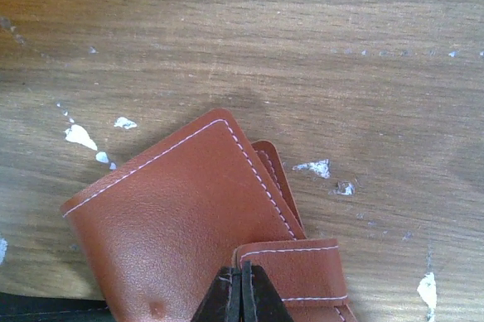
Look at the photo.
- the closing strap at (302,267) approach depth from fingertips: 0.6 centimetres
- horizontal and vertical end effector correction for the closing strap at (302,267): Right: 1.9 centimetres / up: 0.1 centimetres
